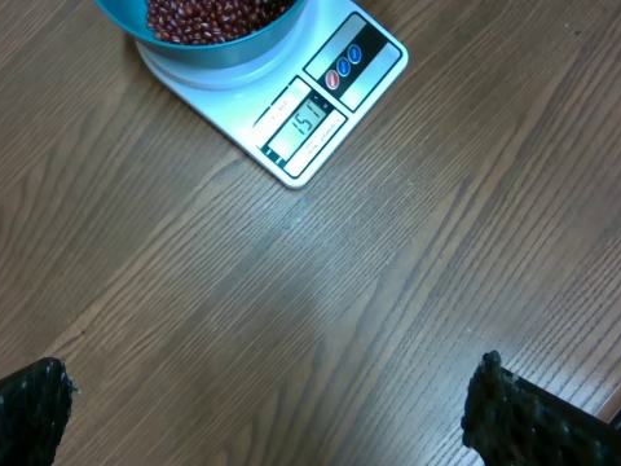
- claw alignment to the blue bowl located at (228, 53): 3 cm to the left; 6 cm up.
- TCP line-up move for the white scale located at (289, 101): 1 cm to the right; 2 cm up.
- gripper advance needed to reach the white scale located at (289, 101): 28 cm.
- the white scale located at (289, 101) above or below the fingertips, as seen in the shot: Above.
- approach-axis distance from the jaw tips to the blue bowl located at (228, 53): 24 cm.
